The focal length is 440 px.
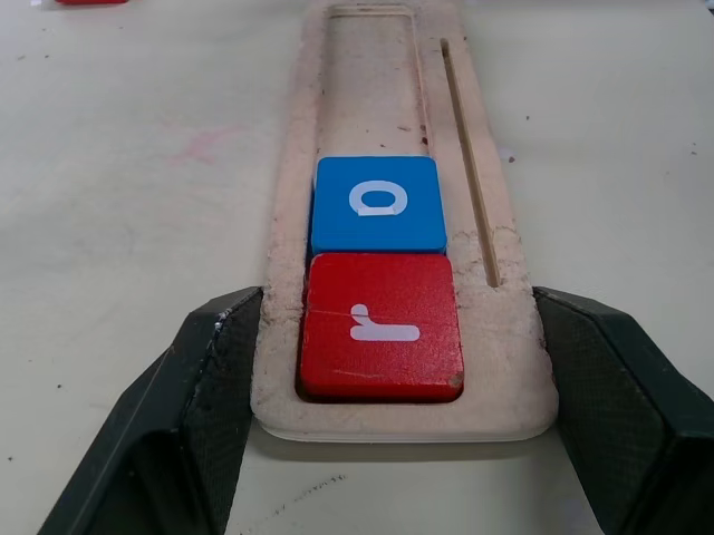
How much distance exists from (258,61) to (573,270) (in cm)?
12.0

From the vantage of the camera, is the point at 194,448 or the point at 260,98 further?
the point at 260,98

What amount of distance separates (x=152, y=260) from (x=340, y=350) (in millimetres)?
57

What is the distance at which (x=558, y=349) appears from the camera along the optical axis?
0.286 feet

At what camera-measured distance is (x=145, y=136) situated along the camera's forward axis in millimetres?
130

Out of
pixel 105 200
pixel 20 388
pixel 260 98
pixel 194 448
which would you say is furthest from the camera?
pixel 260 98

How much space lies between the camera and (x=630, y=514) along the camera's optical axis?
0.214 ft

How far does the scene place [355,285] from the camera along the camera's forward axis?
0.285 feet

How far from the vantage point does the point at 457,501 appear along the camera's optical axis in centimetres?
7.5

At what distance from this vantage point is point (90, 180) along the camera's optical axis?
121 mm

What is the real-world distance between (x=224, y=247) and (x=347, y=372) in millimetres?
47

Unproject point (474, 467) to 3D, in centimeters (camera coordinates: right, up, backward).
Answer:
(2.1, -3.6, -7.9)

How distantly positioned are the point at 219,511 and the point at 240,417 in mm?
15

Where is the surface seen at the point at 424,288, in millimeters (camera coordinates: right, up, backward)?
(13, -3, -87)

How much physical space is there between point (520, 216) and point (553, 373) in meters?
0.04

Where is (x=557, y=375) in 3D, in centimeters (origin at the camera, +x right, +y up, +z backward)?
(4.1, -2.2, -9.0)

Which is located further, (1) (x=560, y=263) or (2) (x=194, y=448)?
(1) (x=560, y=263)

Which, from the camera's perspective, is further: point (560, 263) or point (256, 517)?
point (560, 263)

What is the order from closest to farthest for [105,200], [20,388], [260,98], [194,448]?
[194,448] → [20,388] → [105,200] → [260,98]

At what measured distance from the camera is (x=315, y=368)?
7.9 centimetres

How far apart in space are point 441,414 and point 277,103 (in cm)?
10.5

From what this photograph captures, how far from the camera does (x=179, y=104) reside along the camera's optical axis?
138 millimetres

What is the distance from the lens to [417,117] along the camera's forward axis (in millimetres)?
131
